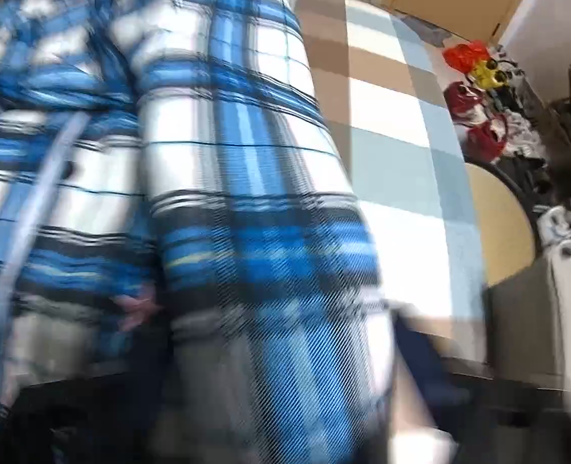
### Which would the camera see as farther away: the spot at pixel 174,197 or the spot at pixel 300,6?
the spot at pixel 300,6

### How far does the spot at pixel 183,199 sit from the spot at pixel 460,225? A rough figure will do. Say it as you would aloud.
fifteen centimetres

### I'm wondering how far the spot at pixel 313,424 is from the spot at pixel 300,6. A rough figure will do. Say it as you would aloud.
thirty-six centimetres

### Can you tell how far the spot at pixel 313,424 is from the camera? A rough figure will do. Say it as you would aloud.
nine centimetres

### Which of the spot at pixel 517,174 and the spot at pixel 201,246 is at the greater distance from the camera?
the spot at pixel 517,174

